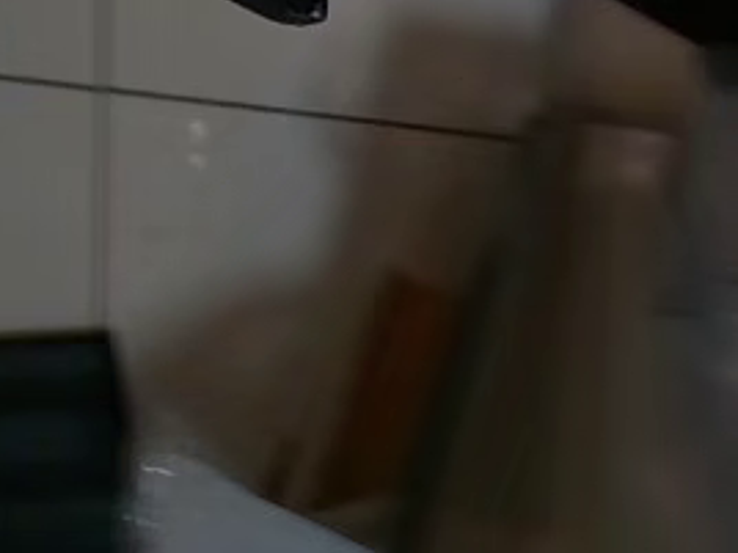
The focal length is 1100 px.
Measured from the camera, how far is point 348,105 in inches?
27.76

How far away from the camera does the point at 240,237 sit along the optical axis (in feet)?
2.47

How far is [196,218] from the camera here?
754 mm

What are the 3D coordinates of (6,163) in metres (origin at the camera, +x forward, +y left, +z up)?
(0.767, 0.238, 0.077)

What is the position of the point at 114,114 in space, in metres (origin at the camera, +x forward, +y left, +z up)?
(0.739, 0.164, 0.107)

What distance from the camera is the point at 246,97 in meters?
0.72

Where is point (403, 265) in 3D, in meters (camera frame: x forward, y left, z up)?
(0.734, -0.024, 0.007)

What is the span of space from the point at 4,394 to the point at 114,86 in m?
0.24

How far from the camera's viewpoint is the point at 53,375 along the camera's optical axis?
80.5 centimetres

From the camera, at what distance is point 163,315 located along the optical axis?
0.78 m

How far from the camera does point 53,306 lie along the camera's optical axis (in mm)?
801

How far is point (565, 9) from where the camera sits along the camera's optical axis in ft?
2.15

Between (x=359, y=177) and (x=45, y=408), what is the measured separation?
28.1cm

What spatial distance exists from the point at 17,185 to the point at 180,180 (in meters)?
0.11

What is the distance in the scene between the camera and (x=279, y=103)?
2.341 feet
